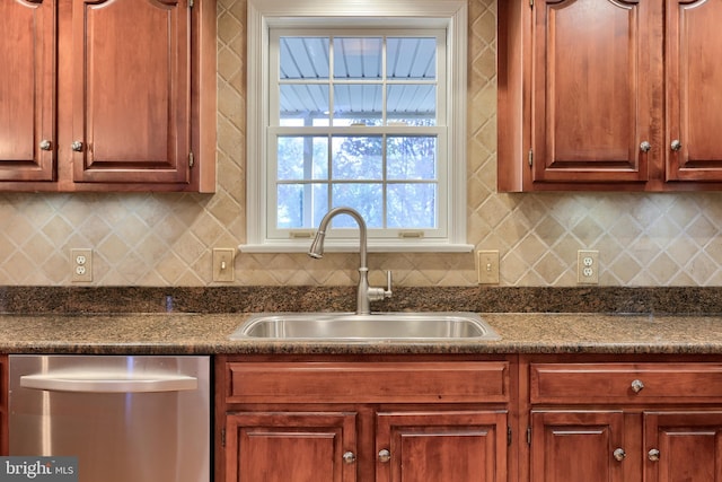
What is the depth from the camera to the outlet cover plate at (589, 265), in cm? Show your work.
Opposite edges: (587, 250), (587, 284)
True span parallel to the image plane ≈ 14.0 cm
Span in the image = 284 - 250 = 34 px
Focal length ≈ 510 px
Distance from the camera = focal length × true span / span in the image = 510 × 14.0 / 34 = 210.0 cm
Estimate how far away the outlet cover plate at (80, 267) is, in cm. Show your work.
Opposite edges: (81, 248), (81, 282)
True span parallel to the image plane ≈ 14.0 cm
Span in the image = 282 - 248 = 34 px
Distance from the camera = focal length × true span / span in the image = 510 × 14.0 / 34 = 210.0 cm
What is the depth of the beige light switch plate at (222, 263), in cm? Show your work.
Opposite edges: (224, 247), (223, 282)
True span parallel to the image plane ≈ 14.2 cm
Span in the image = √((224 - 223)² + (282 - 247)²) = 35 px
Distance from the camera = focal length × true span / span in the image = 510 × 14.2 / 35 = 206.9 cm
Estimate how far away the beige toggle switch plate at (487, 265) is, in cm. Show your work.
Opposite edges: (488, 250), (488, 284)
True span parallel to the image plane ≈ 14.3 cm
Span in the image = 284 - 250 = 34 px
Distance from the camera = focal length × true span / span in the image = 510 × 14.3 / 34 = 214.5 cm
